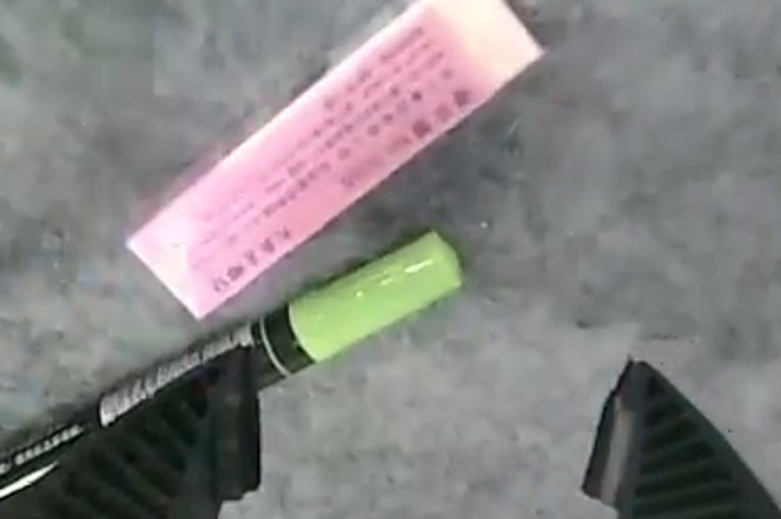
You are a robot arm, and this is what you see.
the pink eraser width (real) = 16 mm
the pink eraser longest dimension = 62 mm
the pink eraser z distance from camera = 125 mm
